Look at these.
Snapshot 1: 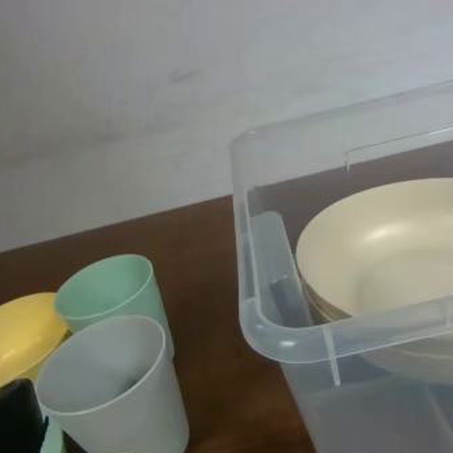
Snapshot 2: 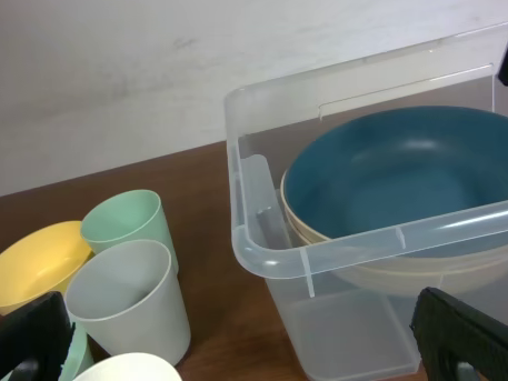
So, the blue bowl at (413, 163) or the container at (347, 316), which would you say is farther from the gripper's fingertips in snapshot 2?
the blue bowl
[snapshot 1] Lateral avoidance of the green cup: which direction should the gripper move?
right
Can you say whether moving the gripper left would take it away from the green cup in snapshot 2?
no
